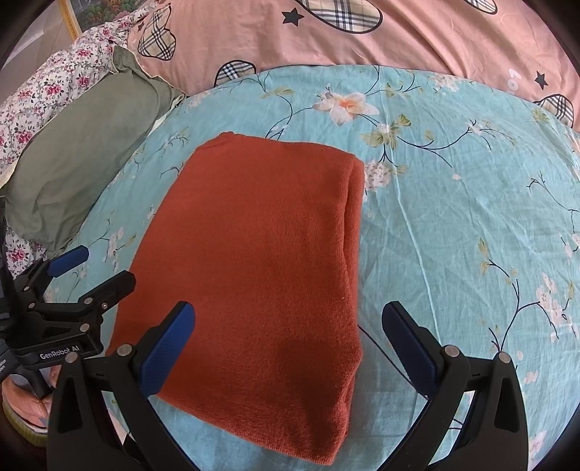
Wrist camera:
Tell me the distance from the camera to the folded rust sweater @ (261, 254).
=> 17.2 cm
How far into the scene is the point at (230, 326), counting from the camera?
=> 14.9 cm
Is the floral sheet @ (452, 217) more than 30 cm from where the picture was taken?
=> no
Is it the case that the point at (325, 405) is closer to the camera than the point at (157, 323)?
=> yes
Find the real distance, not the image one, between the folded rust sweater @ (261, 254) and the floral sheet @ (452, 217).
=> 18.2 cm
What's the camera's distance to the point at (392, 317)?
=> 9.3 cm
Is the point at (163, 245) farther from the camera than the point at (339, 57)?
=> no
